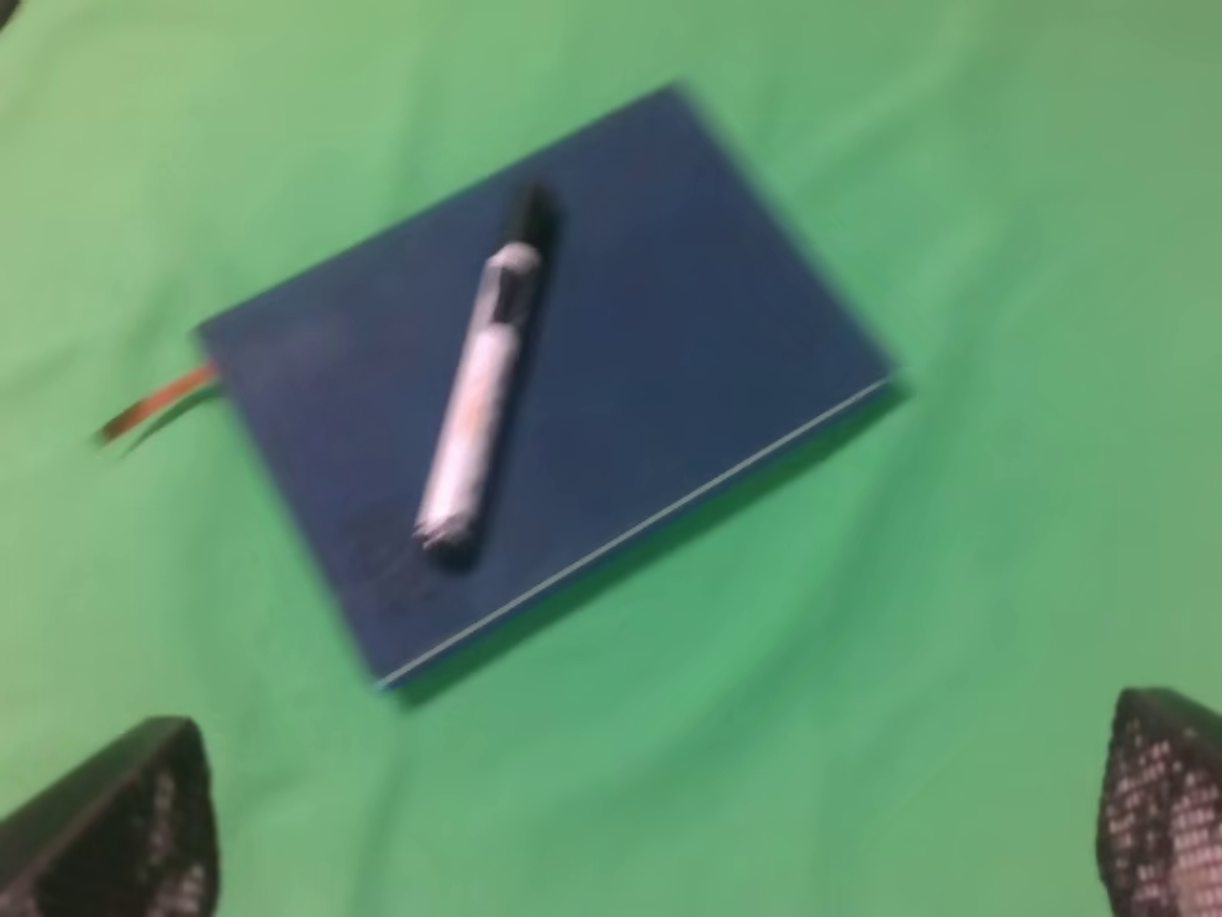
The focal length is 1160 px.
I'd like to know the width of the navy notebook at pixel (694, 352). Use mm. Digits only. 207
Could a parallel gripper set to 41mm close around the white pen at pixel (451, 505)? yes
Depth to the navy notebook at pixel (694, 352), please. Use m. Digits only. 0.427
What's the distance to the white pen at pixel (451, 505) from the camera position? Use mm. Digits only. 387
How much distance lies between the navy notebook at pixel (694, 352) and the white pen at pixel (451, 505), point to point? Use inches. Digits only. 4.2
